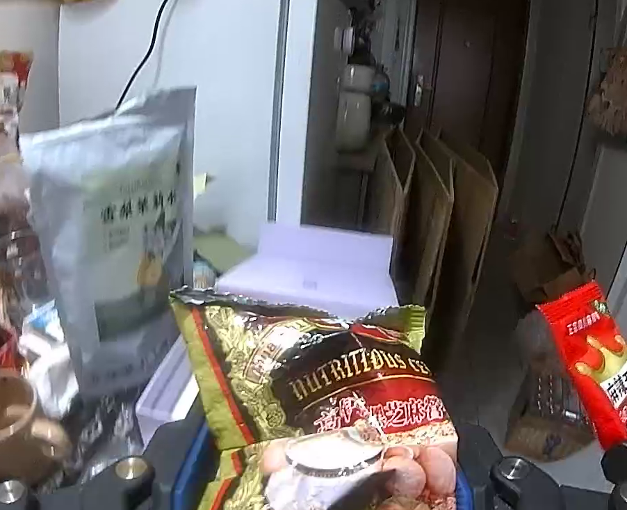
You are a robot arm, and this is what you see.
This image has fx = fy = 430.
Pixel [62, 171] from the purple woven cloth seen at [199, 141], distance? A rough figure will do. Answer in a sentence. I don't see any purple woven cloth in this image.
Locate a green-gold snack bag with one point. [320, 430]
Work out whether the pouch seen at [110, 236] or pixel [418, 111] is the more distant one. Tell me briefly. Probably pixel [418, 111].
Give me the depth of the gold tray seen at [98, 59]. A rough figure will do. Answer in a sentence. I don't see any gold tray in this image.
